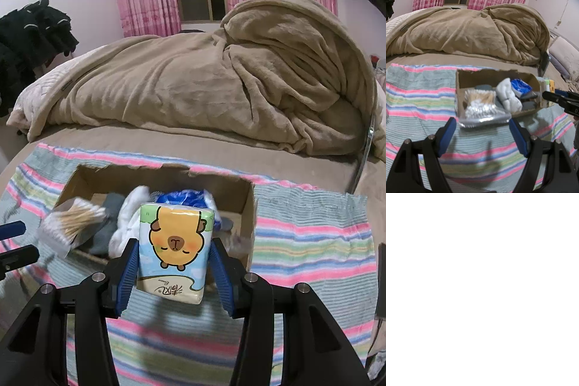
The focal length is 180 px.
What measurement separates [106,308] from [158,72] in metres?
0.468

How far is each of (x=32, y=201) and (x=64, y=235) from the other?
0.256 m

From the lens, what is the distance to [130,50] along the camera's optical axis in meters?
0.477

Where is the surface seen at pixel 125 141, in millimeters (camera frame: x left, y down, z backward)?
(170, -133, -432)

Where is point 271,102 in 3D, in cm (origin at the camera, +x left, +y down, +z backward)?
(-17.7, -19.7, -34.1)

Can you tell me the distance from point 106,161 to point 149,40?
21.49 inches

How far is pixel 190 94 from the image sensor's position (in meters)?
0.370

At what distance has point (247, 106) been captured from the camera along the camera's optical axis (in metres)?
0.354

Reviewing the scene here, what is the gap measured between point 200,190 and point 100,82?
0.449m

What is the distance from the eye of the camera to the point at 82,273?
201mm

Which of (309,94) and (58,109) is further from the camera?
(58,109)

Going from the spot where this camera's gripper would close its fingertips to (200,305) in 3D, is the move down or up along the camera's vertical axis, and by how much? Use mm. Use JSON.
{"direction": "down", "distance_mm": 91}

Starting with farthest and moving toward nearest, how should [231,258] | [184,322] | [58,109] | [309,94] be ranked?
[58,109]
[309,94]
[184,322]
[231,258]

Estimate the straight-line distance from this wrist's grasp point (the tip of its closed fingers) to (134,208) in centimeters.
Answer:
8.9

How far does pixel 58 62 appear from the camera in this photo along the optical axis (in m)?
1.009

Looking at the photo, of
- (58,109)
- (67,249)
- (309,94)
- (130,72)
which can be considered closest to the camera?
(67,249)

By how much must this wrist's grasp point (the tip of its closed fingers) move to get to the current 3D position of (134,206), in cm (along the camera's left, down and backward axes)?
(5.4, -2.2, -6.9)

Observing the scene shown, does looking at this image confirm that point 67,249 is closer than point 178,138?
Yes

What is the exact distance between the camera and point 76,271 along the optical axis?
0.665 feet

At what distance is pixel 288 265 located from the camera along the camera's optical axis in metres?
0.205

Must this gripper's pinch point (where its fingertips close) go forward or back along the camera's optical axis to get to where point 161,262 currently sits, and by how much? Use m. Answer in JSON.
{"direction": "back", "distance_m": 0.022}

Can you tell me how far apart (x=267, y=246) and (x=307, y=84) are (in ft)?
1.119

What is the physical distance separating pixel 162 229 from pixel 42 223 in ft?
0.596

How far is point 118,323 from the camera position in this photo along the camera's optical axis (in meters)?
0.173

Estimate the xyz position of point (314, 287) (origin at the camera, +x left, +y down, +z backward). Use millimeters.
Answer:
(-156, 116, -170)

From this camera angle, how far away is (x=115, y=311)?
60mm
